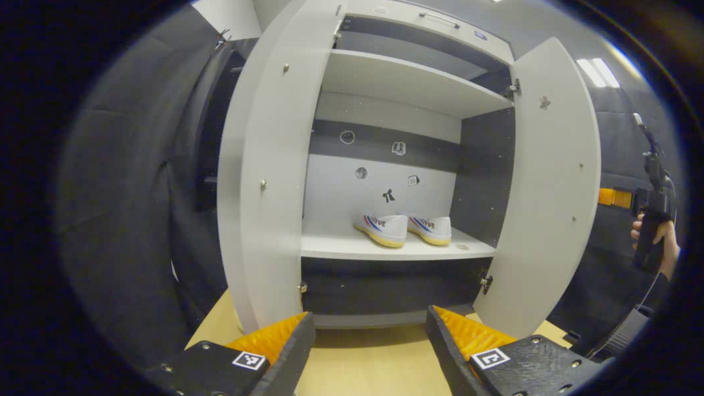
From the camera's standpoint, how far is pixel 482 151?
56.0 centimetres

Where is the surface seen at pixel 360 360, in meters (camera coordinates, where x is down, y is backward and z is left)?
(0.500, -0.412, -0.014)

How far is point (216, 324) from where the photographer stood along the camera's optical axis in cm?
45.8

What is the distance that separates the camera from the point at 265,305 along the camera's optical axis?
160 mm

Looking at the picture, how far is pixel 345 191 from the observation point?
667 mm

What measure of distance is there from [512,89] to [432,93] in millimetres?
237

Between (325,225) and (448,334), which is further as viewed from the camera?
(325,225)

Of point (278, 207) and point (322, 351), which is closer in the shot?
point (278, 207)

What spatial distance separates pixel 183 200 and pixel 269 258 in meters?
0.850

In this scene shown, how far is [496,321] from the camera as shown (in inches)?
14.56

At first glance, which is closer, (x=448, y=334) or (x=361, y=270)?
(x=448, y=334)

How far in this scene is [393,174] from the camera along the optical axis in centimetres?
68.1

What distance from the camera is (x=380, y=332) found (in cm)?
54.0

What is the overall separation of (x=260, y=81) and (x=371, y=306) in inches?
25.11

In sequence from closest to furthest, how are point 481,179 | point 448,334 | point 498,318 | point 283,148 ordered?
point 448,334 < point 283,148 < point 498,318 < point 481,179

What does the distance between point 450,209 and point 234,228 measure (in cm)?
76.3

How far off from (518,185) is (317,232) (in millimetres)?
529

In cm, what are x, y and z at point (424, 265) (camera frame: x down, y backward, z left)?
(31.3, -79.1, -29.8)

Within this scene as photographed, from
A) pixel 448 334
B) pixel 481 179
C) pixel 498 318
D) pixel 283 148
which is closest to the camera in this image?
pixel 448 334

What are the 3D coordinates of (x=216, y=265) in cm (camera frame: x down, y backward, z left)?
(34.5, -78.7, 63.7)

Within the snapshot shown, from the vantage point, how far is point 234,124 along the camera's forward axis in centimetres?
10.2

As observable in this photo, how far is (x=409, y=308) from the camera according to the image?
533mm

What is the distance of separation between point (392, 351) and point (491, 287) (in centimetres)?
35.5
